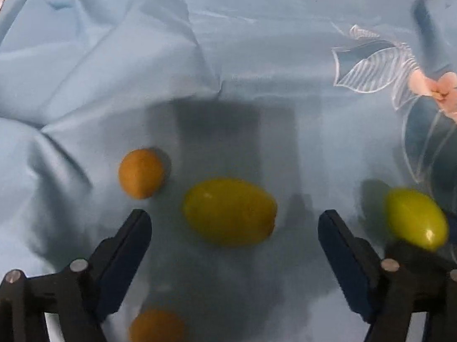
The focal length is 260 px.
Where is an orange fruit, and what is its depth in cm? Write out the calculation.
Pixel: (140, 172)
Edges: (132, 150), (150, 197)
Apparent size = √((150 - 132)² + (197 - 150)²) = 50 px
Physical size ≈ 2.6 cm
Distance from the camera = focal length · physical size / apparent size = 260 · 2.6 / 50 = 13.5 cm
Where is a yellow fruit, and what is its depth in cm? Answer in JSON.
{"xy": [231, 211], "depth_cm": 11.0}
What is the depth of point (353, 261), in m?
0.076
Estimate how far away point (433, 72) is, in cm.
21.6
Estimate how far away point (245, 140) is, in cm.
15.6
